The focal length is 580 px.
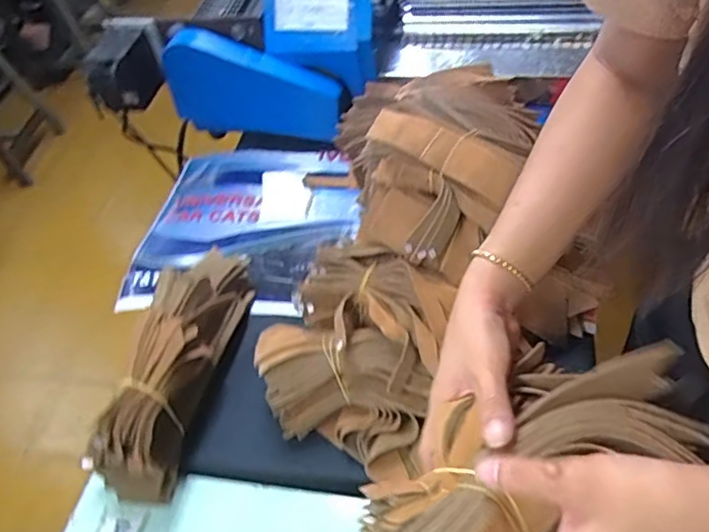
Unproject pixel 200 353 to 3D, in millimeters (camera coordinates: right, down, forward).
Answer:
(-151, 87, 582)

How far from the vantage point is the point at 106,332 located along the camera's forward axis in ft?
5.623

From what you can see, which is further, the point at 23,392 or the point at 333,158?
the point at 23,392

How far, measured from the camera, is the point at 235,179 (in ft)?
2.772

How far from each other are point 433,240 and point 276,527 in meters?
0.307

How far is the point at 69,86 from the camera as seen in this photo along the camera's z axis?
237.8 cm

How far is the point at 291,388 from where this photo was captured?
1.787 ft

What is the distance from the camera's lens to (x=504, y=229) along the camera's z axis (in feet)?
1.355

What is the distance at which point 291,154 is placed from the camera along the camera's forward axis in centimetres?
86.2

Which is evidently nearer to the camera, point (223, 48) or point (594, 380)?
point (594, 380)

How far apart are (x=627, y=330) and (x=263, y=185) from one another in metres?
0.511

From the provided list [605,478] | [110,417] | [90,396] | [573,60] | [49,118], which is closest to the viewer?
[605,478]

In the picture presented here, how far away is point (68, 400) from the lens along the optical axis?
153.5 centimetres

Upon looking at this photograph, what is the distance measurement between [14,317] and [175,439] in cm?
151.6

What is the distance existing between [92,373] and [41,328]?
0.278 m

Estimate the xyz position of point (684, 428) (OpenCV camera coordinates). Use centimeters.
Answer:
(21.1, 10.4, 35.1)

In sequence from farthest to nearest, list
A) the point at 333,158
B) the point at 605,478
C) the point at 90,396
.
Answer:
the point at 90,396, the point at 333,158, the point at 605,478

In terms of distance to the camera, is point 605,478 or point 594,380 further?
point 594,380

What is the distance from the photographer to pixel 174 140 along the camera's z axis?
952 millimetres

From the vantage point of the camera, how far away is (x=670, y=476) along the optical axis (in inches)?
10.47

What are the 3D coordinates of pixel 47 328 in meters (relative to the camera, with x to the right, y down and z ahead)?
(-0.896, 0.183, 1.767)

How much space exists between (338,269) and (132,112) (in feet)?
1.503

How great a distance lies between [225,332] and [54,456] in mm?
1069
